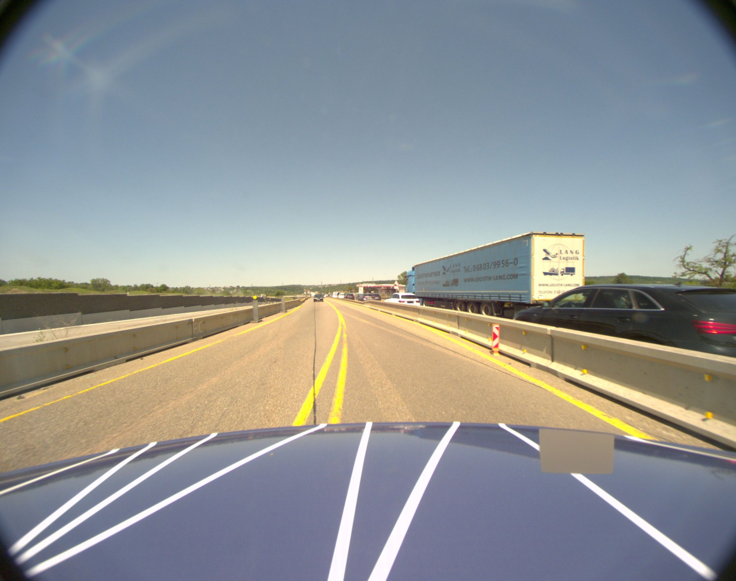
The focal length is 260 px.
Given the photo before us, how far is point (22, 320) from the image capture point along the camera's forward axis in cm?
3127

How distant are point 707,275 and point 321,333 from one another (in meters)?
52.1

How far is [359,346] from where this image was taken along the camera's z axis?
7.79 meters

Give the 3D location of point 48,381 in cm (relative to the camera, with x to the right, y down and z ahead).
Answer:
(-599, 164, 482)

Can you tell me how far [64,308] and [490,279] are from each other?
54813 mm

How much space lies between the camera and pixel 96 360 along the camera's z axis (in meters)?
5.71

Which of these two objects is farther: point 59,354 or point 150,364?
point 150,364

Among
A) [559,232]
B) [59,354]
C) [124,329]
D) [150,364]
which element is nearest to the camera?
[59,354]

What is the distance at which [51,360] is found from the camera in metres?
4.89

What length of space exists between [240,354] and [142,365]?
2210 millimetres

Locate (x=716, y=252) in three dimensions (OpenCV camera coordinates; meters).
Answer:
(44.00, -5.14, 32.72)

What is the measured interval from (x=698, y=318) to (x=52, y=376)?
11.8 meters

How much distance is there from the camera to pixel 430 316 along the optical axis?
10.9m

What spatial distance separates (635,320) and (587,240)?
8.33 m

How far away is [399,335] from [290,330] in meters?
5.03

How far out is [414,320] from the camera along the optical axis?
42.0 ft

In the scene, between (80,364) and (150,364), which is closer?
(80,364)

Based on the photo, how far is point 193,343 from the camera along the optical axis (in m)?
8.80

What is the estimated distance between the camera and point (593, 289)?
10481 mm

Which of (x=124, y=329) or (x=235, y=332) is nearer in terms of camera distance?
(x=235, y=332)

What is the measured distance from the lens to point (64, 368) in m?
5.10

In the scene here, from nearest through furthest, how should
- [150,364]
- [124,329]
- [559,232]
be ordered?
[150,364] < [559,232] < [124,329]

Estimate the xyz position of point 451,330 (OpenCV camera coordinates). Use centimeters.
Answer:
(282, 126, 887)
